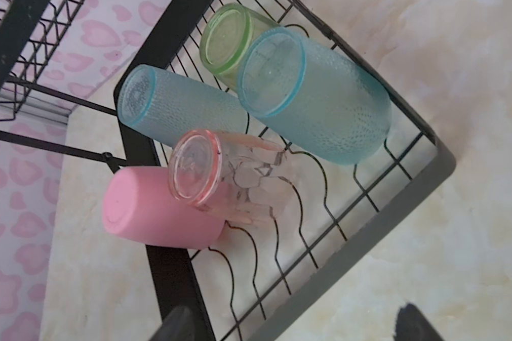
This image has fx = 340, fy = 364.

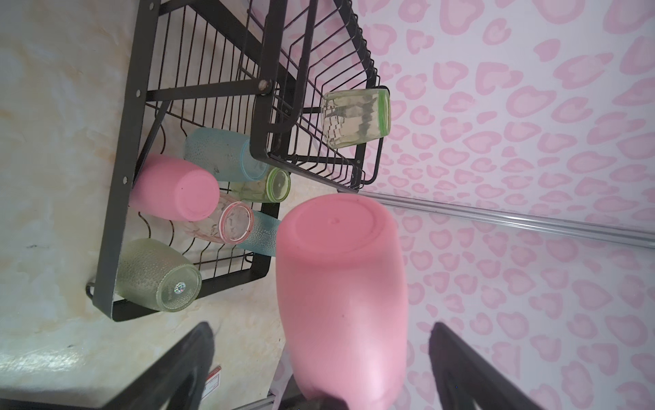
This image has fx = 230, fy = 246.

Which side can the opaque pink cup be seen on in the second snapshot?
Left.
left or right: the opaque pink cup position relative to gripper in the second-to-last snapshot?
Left.
